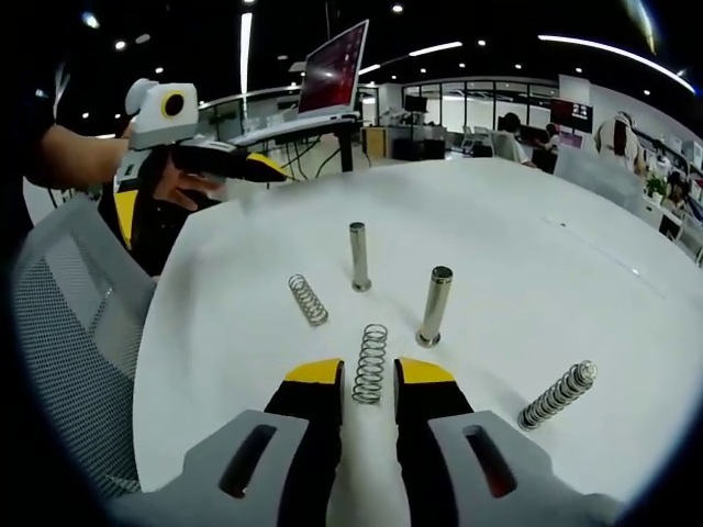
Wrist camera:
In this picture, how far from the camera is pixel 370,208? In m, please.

0.358

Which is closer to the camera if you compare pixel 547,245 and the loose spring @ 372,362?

loose spring @ 372,362

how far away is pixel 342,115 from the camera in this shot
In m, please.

0.398

